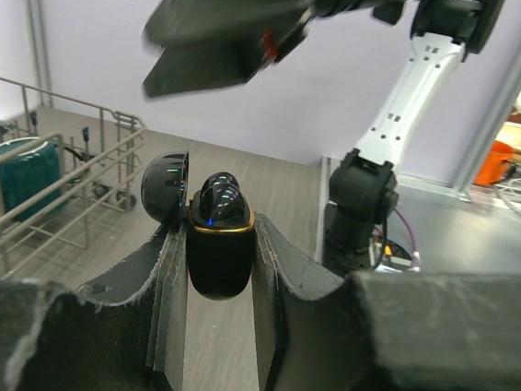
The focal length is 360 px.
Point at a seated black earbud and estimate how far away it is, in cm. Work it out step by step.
Location: (222, 233)
Edges: (220, 173), (220, 299)
Size in the image = 299 - 173 = 126 px
True size ≈ 4.5 cm
Depth = focal length × true size / size in the image = 360 × 4.5 / 126 = 12.9 cm
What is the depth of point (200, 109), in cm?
83.5
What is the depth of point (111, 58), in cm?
84.8
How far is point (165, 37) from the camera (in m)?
0.169
